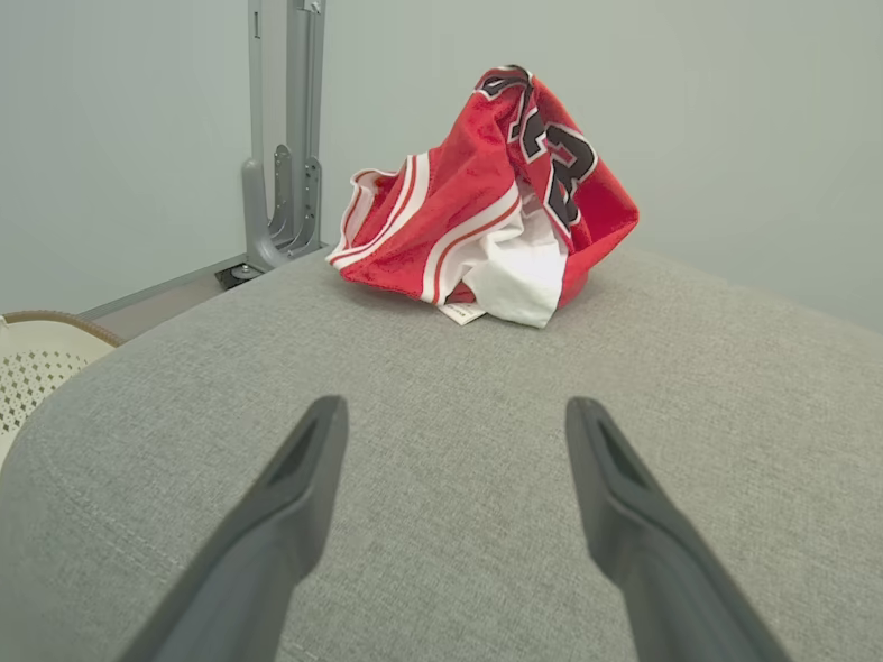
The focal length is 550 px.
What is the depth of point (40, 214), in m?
0.615
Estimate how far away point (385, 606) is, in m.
0.192
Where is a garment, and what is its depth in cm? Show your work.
Location: (487, 226)
Endpoints: (397, 291), (588, 141)
Size in the image = √((588 − 397)² + (291 − 141)²) = 243 px
True size ≈ 15.0 cm
Depth = focal length × true size ÷ size in the image = 550 × 15.0 ÷ 243 = 34.0 cm
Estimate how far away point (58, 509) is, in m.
0.214
